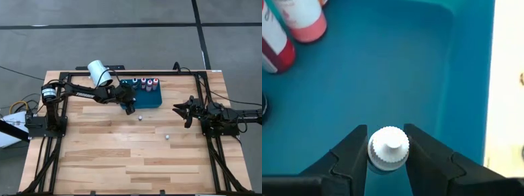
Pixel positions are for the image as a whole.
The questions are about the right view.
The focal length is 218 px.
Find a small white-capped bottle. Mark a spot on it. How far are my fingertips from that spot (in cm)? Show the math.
Where the fingertips would meet: at (387, 135), depth ≈ 11.0 cm
Small white-capped bottle: at (387, 147), depth ≈ 8.5 cm
Forward = object depth - fingertip depth = 8.5 - 11.0 = -2.5 cm
Right of the fingertips ≈ -0.2 cm
Down from the fingertips ≈ 0.0 cm
Total distance = √(forward² + right² + down²) = √((-2.5)² + (-0.2)² + 0.0²) = 2.5 cm
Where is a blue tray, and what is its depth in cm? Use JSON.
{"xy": [420, 62], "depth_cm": 18.8}
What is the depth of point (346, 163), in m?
0.067
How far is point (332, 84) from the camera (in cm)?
18.7
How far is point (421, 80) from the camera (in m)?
0.181
